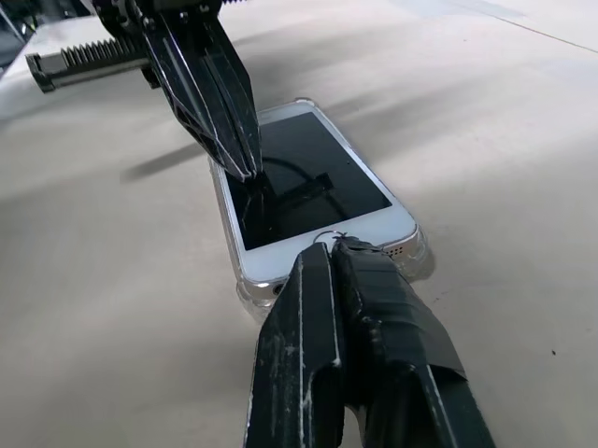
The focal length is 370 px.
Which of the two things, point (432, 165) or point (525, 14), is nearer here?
point (432, 165)

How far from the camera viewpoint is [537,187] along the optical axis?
12.7cm

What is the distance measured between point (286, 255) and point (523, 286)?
67 millimetres

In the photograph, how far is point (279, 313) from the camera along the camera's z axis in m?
0.066

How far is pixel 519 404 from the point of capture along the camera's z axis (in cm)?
7.9

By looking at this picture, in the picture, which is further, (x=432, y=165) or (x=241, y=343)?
(x=432, y=165)

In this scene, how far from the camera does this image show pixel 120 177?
171mm

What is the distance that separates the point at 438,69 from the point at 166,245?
0.553 feet

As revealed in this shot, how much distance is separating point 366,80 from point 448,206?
0.344 feet

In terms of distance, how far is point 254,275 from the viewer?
106 millimetres

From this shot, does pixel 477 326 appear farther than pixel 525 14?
No

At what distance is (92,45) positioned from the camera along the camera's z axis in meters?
0.149

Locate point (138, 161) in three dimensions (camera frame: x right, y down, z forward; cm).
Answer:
(-7.6, -3.0, 17.9)

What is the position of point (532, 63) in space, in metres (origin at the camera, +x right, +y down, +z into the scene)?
(0.124, -0.084, 0.190)

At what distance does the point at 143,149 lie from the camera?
18.6 cm

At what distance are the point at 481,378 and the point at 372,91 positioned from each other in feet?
0.499

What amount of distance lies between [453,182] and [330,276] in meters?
0.085

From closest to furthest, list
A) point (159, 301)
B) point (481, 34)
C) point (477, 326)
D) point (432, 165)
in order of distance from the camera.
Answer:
point (477, 326)
point (159, 301)
point (432, 165)
point (481, 34)

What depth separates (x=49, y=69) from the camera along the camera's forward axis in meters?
0.146

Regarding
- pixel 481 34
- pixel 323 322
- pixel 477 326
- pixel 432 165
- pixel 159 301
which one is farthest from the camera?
pixel 481 34

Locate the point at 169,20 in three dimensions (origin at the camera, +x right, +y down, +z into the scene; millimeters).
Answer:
(-46, -75, 134)

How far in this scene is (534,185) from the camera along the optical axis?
0.128 m

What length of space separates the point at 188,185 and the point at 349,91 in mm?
100
